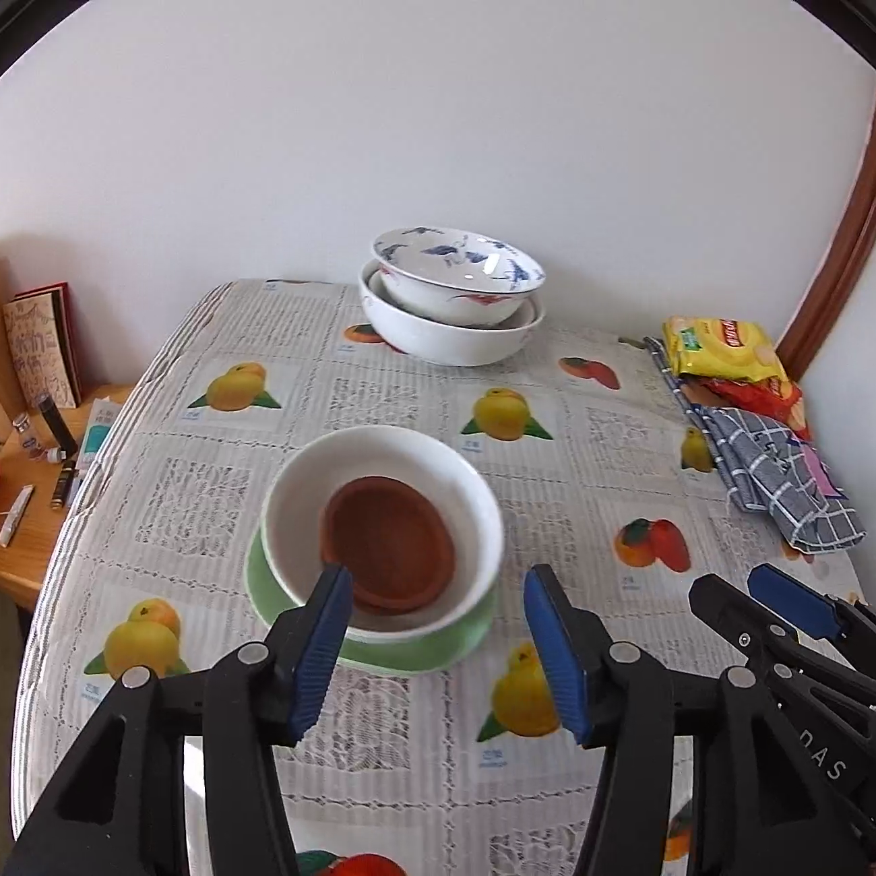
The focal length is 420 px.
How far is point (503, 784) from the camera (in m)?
0.184
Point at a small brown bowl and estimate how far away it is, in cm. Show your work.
Position in the image: (383, 530)
Endpoints: (343, 487), (431, 602)
Span in the image = √((431 - 343)² + (602 - 487)²) = 145 px
Real span ≈ 7.3 cm
Depth = focal length · real span / span in the image = 420 · 7.3 / 145 = 21.1 cm
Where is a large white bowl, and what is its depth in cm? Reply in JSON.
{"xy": [461, 275], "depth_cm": 46.0}
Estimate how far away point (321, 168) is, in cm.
38.5
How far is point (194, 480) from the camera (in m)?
0.275
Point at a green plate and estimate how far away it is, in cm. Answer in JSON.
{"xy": [435, 652], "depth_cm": 19.9}
